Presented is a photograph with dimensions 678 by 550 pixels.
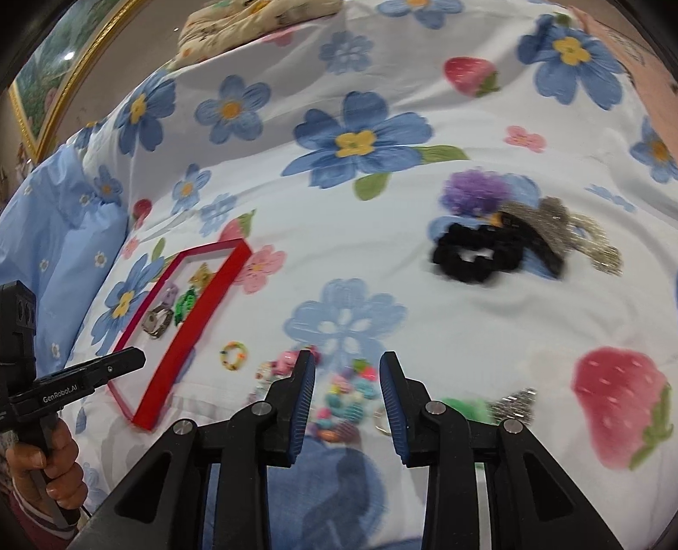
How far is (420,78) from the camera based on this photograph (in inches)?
15.94

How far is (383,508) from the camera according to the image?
0.11 m

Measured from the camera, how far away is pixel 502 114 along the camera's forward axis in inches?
14.25

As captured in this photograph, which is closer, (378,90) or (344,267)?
(344,267)

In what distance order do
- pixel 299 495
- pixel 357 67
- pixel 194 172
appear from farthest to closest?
pixel 194 172, pixel 357 67, pixel 299 495

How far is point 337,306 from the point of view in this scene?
0.804 ft

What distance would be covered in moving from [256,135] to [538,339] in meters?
0.60

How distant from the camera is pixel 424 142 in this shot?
1.323 ft

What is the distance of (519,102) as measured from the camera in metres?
0.34

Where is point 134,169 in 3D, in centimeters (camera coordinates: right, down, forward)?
(-58.9, -31.5, 55.7)

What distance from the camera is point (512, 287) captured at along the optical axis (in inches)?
7.28

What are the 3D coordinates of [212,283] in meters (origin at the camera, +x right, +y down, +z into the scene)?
(-0.159, 0.010, 0.311)

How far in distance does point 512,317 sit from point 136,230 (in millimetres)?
908

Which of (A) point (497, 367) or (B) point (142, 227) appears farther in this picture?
(B) point (142, 227)

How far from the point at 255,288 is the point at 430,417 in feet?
0.90

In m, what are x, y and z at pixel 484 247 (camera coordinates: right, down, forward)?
(0.130, -0.026, 0.213)

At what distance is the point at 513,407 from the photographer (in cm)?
12.9

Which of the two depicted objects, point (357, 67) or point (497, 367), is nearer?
point (497, 367)

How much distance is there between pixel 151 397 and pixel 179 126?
0.59m

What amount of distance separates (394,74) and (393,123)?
117 millimetres

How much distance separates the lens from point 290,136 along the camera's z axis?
1.657 ft

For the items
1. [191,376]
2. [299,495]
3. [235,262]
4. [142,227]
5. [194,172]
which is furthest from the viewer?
[142,227]

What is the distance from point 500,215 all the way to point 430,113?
12.55 inches
